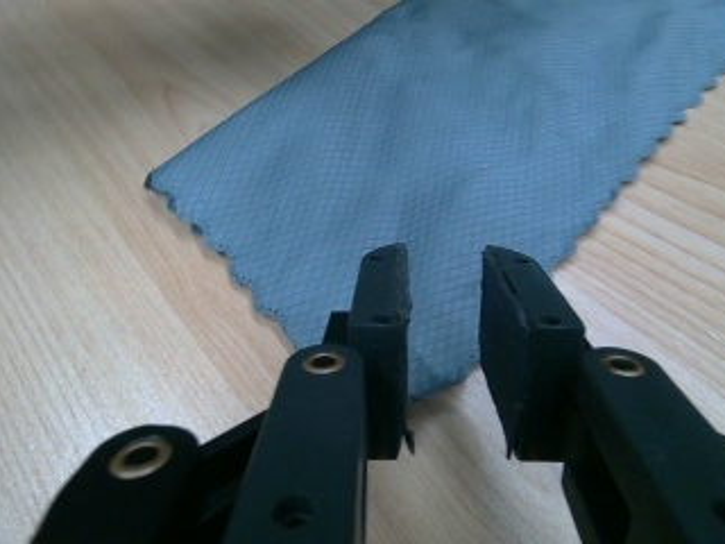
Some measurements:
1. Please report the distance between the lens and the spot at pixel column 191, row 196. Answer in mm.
Around 169 mm.
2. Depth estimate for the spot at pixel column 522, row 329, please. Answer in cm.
Around 6.9 cm.
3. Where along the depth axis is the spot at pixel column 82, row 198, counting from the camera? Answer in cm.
Around 17.5 cm.
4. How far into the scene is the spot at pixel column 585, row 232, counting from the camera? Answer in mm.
Around 148 mm.
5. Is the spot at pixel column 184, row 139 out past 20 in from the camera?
No.
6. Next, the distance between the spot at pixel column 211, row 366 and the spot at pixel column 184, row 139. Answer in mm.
Around 94 mm.
